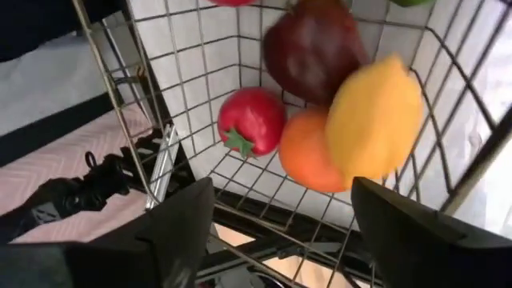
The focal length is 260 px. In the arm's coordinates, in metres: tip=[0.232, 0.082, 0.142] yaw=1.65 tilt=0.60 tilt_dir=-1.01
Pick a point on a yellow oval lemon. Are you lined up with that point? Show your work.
Yellow oval lemon: at (376, 112)
Where the gripper would land if it went straight down: (341, 113)
Gap right in the image ≈ 0.021 m
Gap up in the image ≈ 0.008 m
Image right, in the arm's axes = (cos(yaw), sin(yaw)) = (cos(1.65), sin(1.65)) = (-0.079, 0.997)
Image up, in the arm's axes = (-sin(yaw), cos(yaw)) = (-0.997, -0.079)
Move = gap right · image right + gap up · image up = 0.021 · (-0.079, 0.997) + 0.008 · (-0.997, -0.079) = (-0.010, 0.020) m
Goal = tip + move = (0.232, 0.082) + (-0.010, 0.020) = (0.222, 0.102) m
Length of the move = √((-0.010)² + 0.020²) = 0.022 m
Lined up (within 0.02 m)? 0.022 ≥ 0.02, so no
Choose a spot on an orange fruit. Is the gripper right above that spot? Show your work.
Orange fruit: at (308, 166)
Where the gripper would land if it went straight down: (341, 113)
Gap right in the image ≈ -0.017 m
Gap up in the image ≈ -0.056 m
Image right, in the arm's axes = (cos(yaw), sin(yaw)) = (cos(1.65), sin(1.65)) = (-0.079, 0.997)
Image up, in the arm's axes = (-sin(yaw), cos(yaw)) = (-0.997, -0.079)
Move = gap right · image right + gap up · image up = -0.017 · (-0.079, 0.997) + (-0.056) · (-0.997, -0.079) = (0.057, -0.013) m
Goal = tip + move = (0.232, 0.082) + (0.057, -0.013) = (0.289, 0.069) m
Length of the move = √(0.057² + (-0.013)²) = 0.058 m
Lined up (within 0.02 m)? 0.058 ≥ 0.02, so no
